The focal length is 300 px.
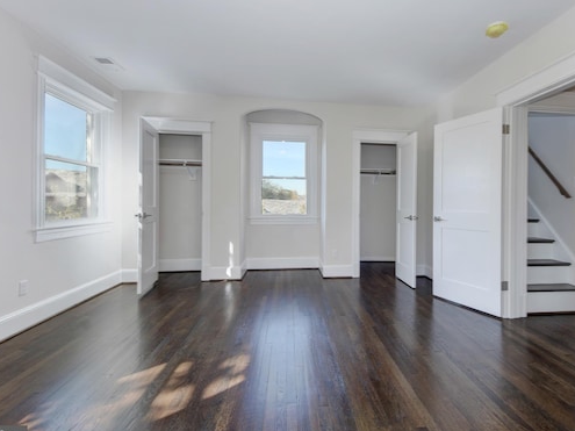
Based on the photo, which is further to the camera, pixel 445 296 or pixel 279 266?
pixel 279 266

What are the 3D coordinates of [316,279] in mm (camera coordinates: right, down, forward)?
(441, 906, 4276)

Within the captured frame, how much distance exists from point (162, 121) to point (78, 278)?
2.13 meters

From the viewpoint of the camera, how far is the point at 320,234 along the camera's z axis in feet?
16.0

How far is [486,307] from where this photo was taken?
2.85m

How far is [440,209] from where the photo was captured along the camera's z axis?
3.36 metres

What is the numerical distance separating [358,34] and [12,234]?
3334 millimetres

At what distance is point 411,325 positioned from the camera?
265 cm

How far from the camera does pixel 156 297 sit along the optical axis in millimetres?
3668

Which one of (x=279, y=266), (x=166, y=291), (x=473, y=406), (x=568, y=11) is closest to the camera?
(x=473, y=406)

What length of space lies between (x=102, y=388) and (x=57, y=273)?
1.81 metres

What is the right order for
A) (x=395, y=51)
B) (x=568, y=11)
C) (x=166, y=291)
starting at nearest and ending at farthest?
1. (x=568, y=11)
2. (x=395, y=51)
3. (x=166, y=291)

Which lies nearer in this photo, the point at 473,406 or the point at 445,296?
the point at 473,406

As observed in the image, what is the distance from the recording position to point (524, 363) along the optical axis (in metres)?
1.98

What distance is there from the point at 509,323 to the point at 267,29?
11.3 ft

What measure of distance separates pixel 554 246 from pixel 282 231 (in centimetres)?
362

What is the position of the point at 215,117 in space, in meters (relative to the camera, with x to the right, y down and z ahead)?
(-0.97, -1.36, 4.21)

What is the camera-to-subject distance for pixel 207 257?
431cm

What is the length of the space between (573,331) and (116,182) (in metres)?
5.30

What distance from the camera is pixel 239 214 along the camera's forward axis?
4310 millimetres

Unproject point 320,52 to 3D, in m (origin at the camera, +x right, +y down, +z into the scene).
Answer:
(0.33, -1.59, 2.81)

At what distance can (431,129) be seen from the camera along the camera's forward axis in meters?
4.17

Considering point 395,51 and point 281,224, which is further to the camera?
point 281,224
